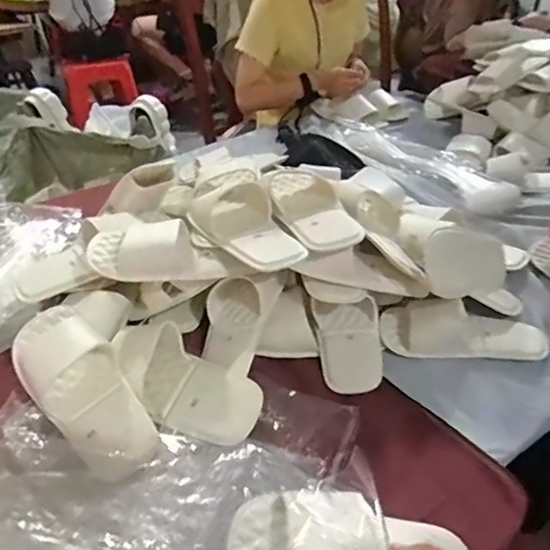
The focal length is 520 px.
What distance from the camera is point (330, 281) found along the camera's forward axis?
0.696 meters

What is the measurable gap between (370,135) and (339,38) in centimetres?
42.9

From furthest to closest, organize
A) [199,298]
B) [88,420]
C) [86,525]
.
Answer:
[199,298], [88,420], [86,525]

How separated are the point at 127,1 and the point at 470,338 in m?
2.239

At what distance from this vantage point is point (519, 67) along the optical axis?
1.244 m

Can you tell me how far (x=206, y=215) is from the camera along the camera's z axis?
72.8cm

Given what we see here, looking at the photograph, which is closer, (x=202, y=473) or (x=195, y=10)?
(x=202, y=473)

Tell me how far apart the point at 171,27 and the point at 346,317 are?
2.006 meters

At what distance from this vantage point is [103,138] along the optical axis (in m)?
1.323

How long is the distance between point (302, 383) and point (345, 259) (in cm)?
17.5

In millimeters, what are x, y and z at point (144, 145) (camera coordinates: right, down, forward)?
(-321, -320, 1293)

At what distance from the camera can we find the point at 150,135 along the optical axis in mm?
1330

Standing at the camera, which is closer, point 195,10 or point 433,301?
point 433,301

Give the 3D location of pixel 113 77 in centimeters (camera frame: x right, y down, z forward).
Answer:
(-68.3, -83.5, 220.7)

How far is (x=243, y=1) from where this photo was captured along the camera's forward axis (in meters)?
1.508

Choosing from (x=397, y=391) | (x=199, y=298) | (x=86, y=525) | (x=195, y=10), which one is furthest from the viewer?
(x=195, y=10)

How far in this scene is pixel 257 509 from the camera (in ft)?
1.542

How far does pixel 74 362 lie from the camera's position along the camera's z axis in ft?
2.093

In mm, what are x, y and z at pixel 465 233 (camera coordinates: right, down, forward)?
(264, -58, 718)

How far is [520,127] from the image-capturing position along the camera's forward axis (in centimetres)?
112.9

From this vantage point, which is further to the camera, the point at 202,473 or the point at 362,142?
the point at 362,142

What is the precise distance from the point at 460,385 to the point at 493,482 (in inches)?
5.30

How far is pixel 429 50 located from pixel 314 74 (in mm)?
633
